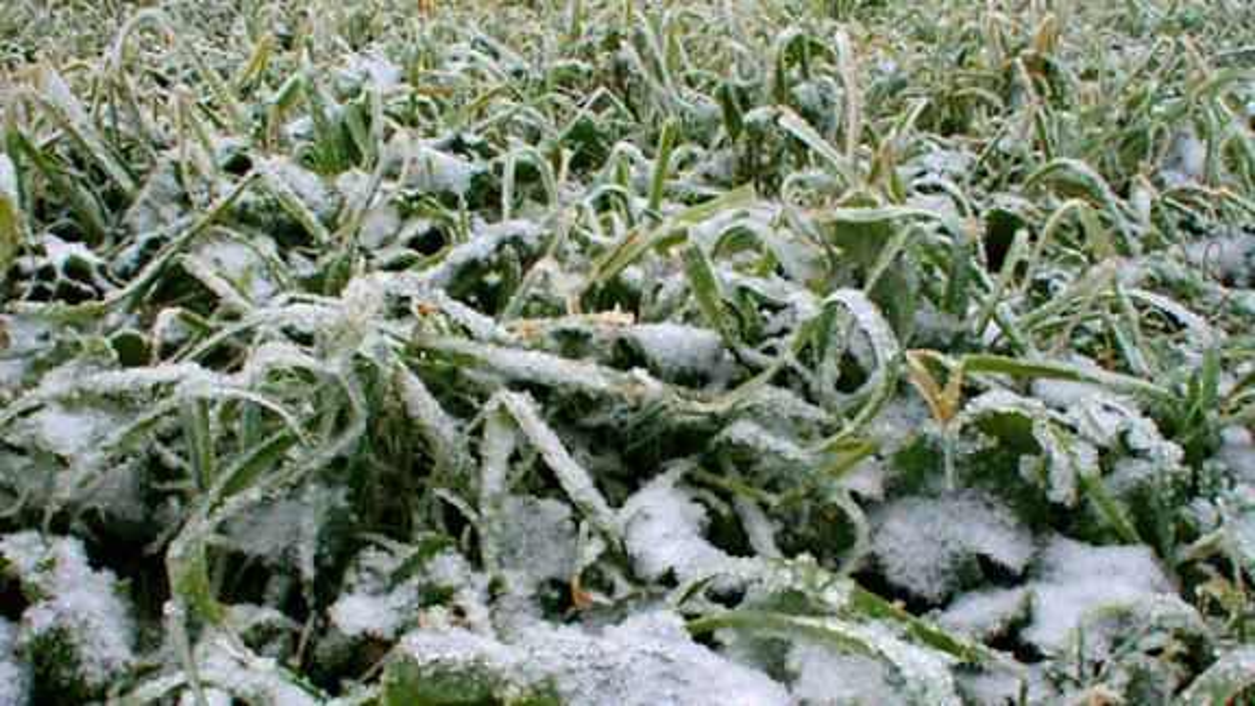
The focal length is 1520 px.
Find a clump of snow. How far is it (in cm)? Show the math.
Pixel: (944, 541)
Opposite edges: (872, 545), (1029, 534)
Span in pixels = sqrt((1029 - 872)**2 + (545 - 534)**2) = 157 px
True span ~ 5.5 cm
Distance from the camera = focal length * true span / span in pixels = 1520 * 5.5 / 157 = 53.2 cm
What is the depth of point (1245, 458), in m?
0.571
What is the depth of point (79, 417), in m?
0.529
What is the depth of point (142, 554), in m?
0.534
